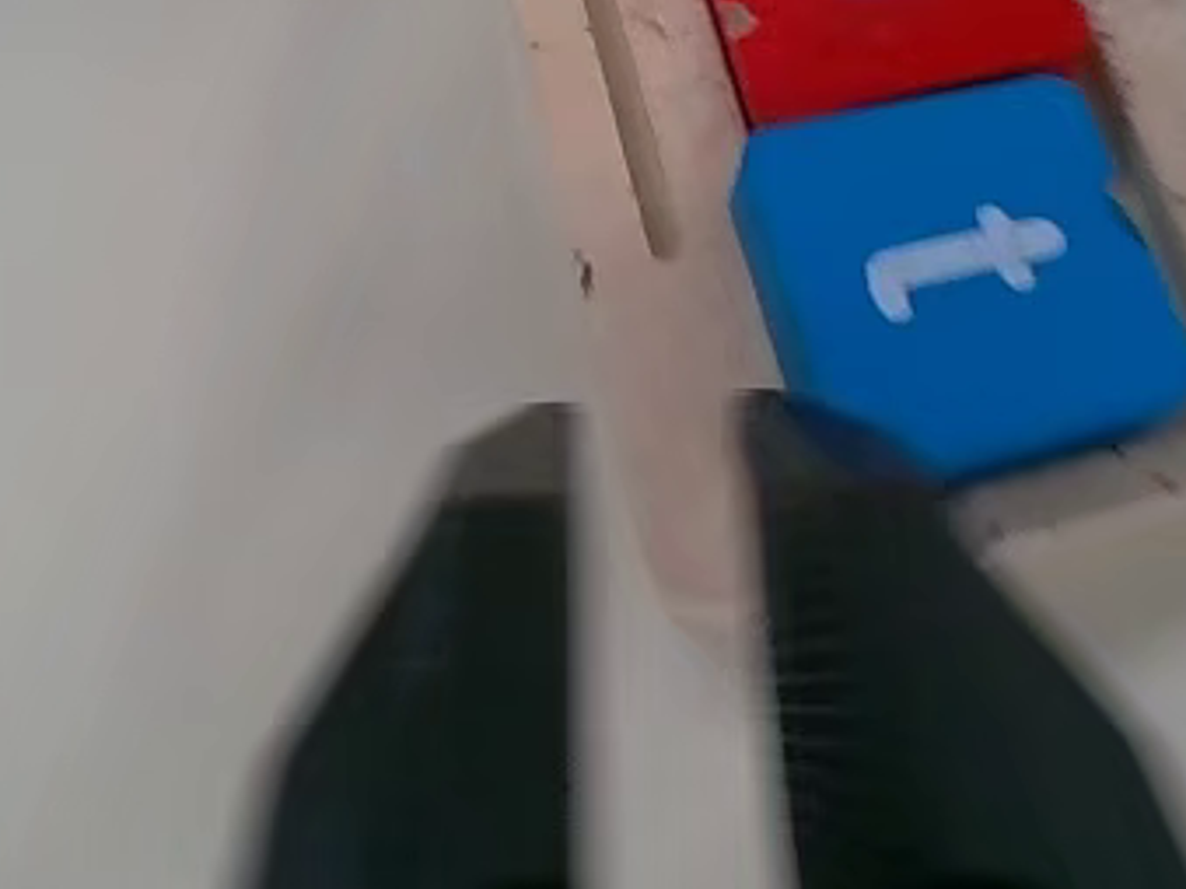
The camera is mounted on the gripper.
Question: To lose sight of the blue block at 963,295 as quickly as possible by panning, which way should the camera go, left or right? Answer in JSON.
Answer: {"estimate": "left"}

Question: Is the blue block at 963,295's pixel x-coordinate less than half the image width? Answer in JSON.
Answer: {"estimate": "no"}

